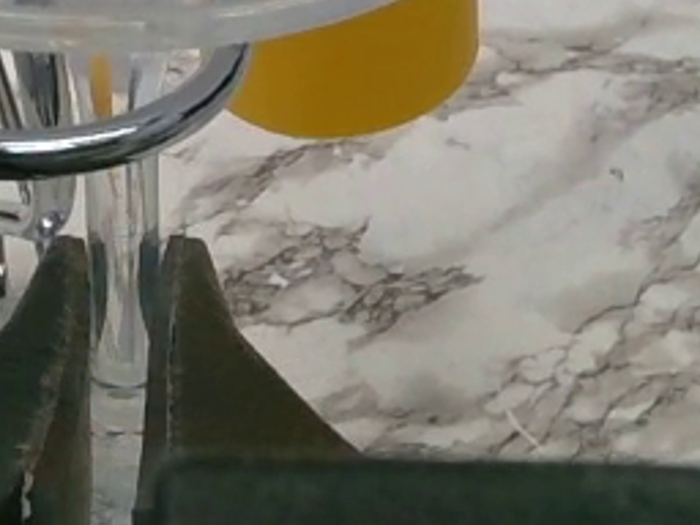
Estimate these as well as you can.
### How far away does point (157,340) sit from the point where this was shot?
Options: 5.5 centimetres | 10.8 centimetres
10.8 centimetres

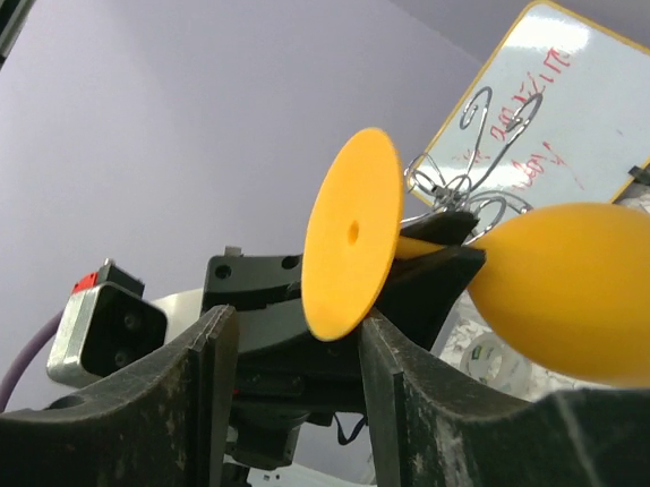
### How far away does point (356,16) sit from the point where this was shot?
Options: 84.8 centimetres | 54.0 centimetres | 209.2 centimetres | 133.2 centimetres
84.8 centimetres

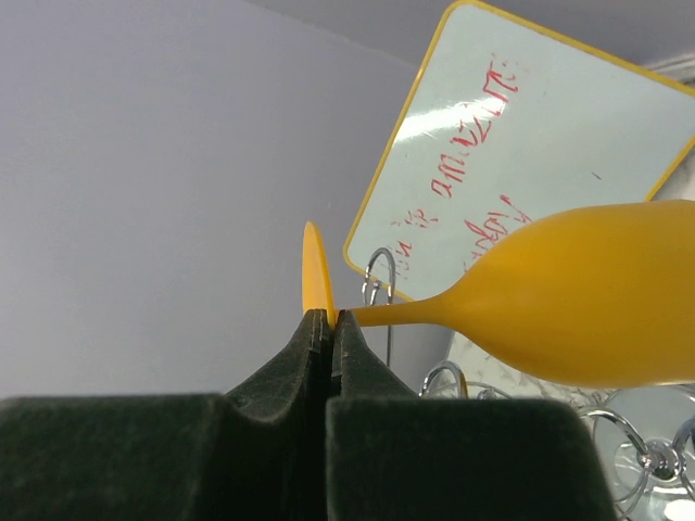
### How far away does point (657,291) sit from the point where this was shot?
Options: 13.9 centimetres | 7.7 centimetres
13.9 centimetres

